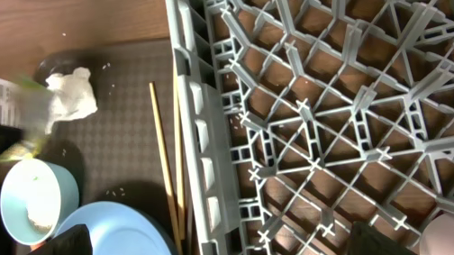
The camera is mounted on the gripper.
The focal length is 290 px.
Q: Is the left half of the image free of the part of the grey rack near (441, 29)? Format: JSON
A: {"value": "yes"}
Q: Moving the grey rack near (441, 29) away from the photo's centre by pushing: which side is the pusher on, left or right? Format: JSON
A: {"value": "left"}
